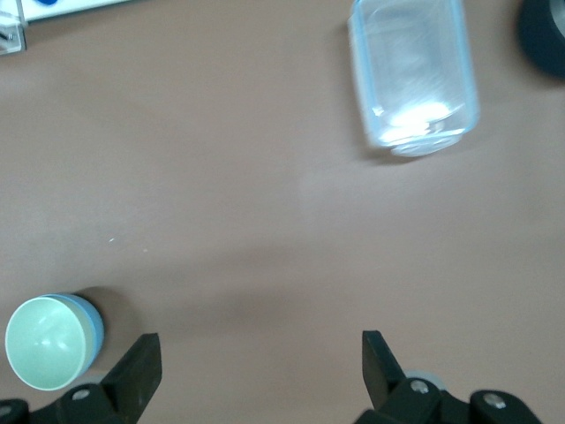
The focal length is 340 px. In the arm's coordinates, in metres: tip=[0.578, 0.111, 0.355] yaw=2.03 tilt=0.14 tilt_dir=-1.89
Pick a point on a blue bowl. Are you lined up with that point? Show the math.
Blue bowl: pixel (88, 320)
Spot straight below the gripper: (300, 248)
Offset right in the image ≈ -0.308 m
Offset up in the image ≈ -0.097 m
Image right, in the arm's axes = (cos(yaw), sin(yaw)) = (cos(2.03), sin(2.03)) = (-0.443, 0.896)
Image up, in the arm's axes = (-sin(yaw), cos(yaw)) = (-0.896, -0.443)
Move = offset right × image right + offset up × image up = -0.308 × (-0.443, 0.896) + (-0.097) × (-0.896, -0.443) = (0.223, -0.233) m
Target = tip + move = (0.578, 0.111) + (0.223, -0.233) = (0.801, -0.122) m
Distance to move = √(0.223² + (-0.233)²) = 0.323 m
Lined up (within 0.02 m)? 0.323 ≥ 0.02, so no
